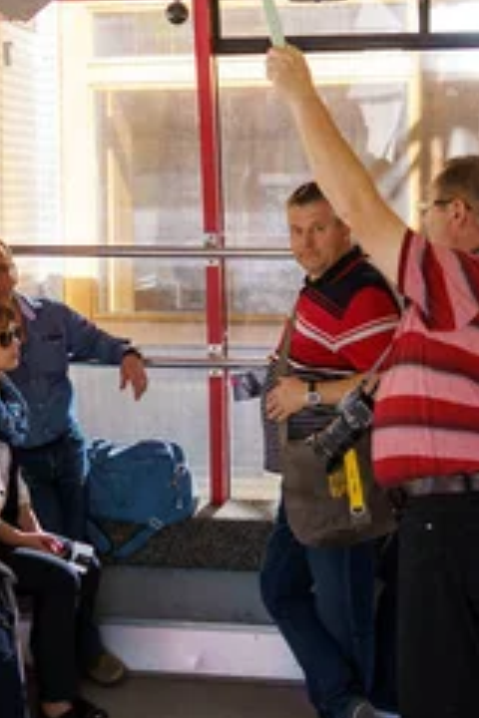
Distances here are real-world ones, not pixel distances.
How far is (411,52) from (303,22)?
1.43 ft

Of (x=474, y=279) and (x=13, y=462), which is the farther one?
(x=13, y=462)

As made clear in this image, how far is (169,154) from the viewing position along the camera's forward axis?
5.41 meters

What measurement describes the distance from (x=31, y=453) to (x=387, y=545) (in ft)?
4.17

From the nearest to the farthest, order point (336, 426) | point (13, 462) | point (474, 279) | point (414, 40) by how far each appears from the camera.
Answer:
1. point (474, 279)
2. point (336, 426)
3. point (13, 462)
4. point (414, 40)

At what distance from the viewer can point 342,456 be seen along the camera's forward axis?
379cm

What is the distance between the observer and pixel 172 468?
5008mm

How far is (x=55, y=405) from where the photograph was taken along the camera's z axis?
185 inches

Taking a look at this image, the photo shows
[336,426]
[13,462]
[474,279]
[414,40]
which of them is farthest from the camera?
[414,40]

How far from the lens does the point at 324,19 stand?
5.25 metres

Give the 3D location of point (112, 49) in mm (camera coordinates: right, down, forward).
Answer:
(-511, -1243, 5399)

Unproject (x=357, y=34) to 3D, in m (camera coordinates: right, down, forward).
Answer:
(0.46, -1.26, 5.24)

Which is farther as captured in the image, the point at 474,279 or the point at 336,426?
the point at 336,426

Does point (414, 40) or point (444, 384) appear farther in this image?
point (414, 40)

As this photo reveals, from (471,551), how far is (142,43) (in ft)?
9.84

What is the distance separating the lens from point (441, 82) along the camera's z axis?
17.2 ft

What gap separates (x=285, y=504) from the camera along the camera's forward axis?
3.95 m

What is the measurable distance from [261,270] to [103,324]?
70cm

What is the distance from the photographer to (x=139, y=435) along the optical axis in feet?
18.3

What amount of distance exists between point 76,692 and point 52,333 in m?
1.21

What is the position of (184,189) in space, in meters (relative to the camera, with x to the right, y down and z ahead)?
(-0.22, -0.68, 5.41)

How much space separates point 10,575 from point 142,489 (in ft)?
3.49

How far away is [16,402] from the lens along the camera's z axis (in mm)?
4420
